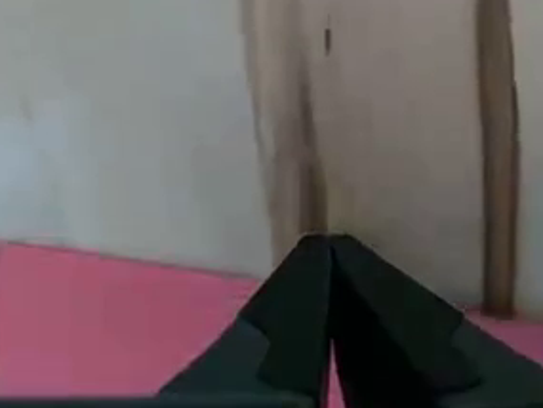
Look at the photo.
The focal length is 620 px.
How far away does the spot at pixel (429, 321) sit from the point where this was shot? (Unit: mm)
73 millimetres.
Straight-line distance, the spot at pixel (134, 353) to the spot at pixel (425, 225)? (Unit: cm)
roughly 6.4 centimetres
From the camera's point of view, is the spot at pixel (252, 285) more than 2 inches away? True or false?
true
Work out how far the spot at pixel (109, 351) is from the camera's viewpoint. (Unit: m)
0.128 metres, roughly.
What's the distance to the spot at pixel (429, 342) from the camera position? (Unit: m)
Approximately 0.068 metres.
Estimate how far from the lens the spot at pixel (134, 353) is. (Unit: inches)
I'd estimate 4.9 inches.
